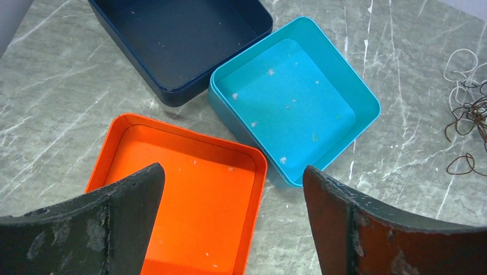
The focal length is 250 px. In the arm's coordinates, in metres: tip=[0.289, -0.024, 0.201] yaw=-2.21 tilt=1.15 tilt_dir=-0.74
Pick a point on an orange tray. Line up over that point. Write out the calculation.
Orange tray: at (215, 168)
Going straight down, the gripper lands at: (205, 186)
Error right in the image: about 0.012 m
Error up in the image: about 0.024 m
Image right, in the arm's axes = (cos(yaw), sin(yaw)) = (cos(-2.21), sin(-2.21)) = (-0.597, -0.803)
Image up, in the arm's axes = (-sin(yaw), cos(yaw)) = (0.803, -0.597)
Move = error right * image right + error up * image up = 0.012 * (-0.597, -0.803) + 0.024 * (0.803, -0.597) = (0.012, -0.024) m
New position = tip + move = (0.289, -0.024) + (0.012, -0.024) = (0.301, -0.048) m
Length of the move = sqrt(0.012^2 + (-0.024)^2) = 0.027 m
Lined up to begin with (within 0.02 m)? 0.027 >= 0.02, so no
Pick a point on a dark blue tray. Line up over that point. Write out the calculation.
Dark blue tray: at (178, 36)
Going straight down, the gripper lands at: (205, 186)
Error right in the image: about -0.052 m
Error up in the image: about 0.216 m
Image right, in the arm's axes = (cos(yaw), sin(yaw)) = (cos(-2.21), sin(-2.21)) = (-0.597, -0.803)
Image up, in the arm's axes = (-sin(yaw), cos(yaw)) = (0.803, -0.597)
Move = error right * image right + error up * image up = -0.052 * (-0.597, -0.803) + 0.216 * (0.803, -0.597) = (0.204, -0.087) m
New position = tip + move = (0.289, -0.024) + (0.204, -0.087) = (0.493, -0.111) m
Length of the move = sqrt(0.204^2 + (-0.087)^2) = 0.222 m
Lined up to begin with (within 0.02 m)? 0.222 >= 0.02, so no
